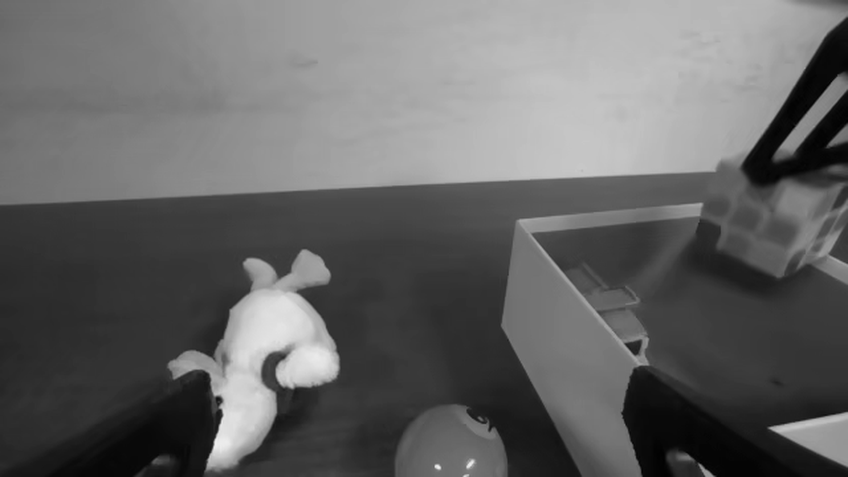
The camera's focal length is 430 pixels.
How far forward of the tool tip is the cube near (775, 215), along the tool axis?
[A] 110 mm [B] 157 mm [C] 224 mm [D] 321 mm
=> B
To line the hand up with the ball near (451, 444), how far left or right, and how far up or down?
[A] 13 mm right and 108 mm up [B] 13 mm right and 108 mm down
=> B
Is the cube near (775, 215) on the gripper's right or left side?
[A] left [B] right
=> B
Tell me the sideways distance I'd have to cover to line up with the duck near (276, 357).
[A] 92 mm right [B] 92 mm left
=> B
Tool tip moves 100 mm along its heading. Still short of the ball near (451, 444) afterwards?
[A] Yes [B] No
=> B
